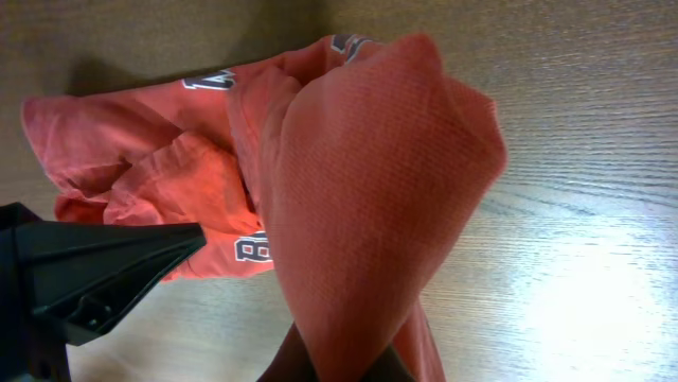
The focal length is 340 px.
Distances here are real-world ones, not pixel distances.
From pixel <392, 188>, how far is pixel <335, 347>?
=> ~0.033m
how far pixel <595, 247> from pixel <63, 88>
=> About 0.442m apart.
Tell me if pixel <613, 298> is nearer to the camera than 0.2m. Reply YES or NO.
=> NO
